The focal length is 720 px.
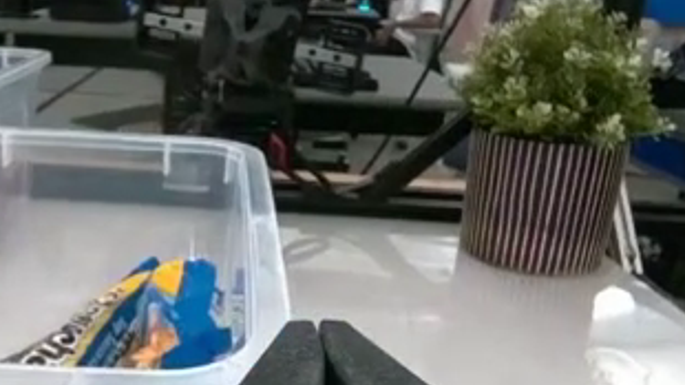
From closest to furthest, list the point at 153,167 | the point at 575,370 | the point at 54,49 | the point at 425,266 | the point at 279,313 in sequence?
1. the point at 279,313
2. the point at 153,167
3. the point at 575,370
4. the point at 425,266
5. the point at 54,49

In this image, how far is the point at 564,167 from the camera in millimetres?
619

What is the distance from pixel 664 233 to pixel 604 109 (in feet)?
0.870

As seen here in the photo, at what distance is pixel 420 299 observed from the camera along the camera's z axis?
0.575 metres

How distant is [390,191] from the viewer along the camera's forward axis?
78.7 centimetres

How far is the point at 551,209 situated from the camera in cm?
63.1

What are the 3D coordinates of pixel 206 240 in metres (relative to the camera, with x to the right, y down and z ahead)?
(-0.075, 0.026, 0.388)

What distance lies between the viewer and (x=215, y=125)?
0.727 meters

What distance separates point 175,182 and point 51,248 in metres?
0.079

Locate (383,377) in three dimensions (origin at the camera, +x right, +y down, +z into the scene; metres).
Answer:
(0.005, 0.022, 0.083)

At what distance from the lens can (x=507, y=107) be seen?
2.040ft

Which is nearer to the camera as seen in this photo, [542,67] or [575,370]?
[575,370]

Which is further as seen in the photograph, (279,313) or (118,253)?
(118,253)

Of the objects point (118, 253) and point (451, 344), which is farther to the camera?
point (451, 344)

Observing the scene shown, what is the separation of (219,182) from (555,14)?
1.218 feet

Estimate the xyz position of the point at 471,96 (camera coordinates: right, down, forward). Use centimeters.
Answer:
(11.0, -8.3, 65.3)

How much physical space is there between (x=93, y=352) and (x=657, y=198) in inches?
30.77

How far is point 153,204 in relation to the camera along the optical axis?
38.5cm

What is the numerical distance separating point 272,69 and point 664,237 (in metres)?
0.507

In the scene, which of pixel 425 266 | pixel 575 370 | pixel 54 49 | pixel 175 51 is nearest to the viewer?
pixel 575 370

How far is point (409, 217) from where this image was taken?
780 millimetres

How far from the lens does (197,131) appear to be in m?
0.736

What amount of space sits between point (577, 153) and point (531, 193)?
4.8 centimetres
